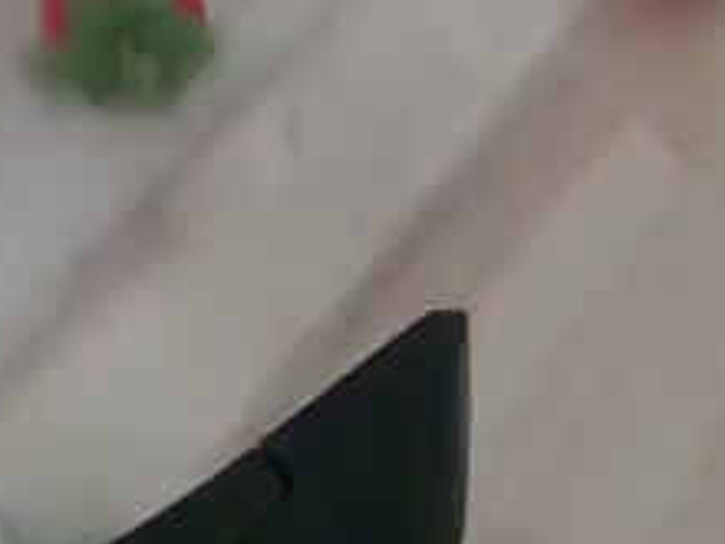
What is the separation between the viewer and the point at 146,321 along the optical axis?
23.3 cm

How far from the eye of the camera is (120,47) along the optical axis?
0.215 meters

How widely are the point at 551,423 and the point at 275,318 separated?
69 millimetres

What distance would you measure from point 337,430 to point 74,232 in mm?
164

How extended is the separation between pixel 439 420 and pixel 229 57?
0.174 m

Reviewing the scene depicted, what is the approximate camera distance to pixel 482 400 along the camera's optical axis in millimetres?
247

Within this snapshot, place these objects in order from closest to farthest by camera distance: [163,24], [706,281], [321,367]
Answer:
[163,24]
[321,367]
[706,281]

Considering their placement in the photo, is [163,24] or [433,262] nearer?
[163,24]

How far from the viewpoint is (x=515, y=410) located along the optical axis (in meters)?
0.248

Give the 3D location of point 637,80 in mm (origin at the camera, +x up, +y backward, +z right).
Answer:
(50, -270, 72)

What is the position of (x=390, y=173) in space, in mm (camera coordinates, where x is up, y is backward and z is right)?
(23, -250, 7)

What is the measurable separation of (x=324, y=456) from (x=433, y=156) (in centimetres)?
18.3

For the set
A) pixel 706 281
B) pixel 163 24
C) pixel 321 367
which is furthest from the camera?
pixel 706 281

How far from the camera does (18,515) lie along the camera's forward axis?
0.729ft

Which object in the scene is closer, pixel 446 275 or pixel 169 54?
pixel 169 54

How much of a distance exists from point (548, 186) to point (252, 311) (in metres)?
0.078

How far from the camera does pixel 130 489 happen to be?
0.227 m

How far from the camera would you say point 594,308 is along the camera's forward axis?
257mm

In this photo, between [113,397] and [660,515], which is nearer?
[113,397]

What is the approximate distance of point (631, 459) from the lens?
25.3 cm

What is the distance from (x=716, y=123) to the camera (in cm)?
27.4

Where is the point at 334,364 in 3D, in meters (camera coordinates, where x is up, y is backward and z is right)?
(-0.020, -0.241, -0.005)

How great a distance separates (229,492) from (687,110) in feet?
0.749
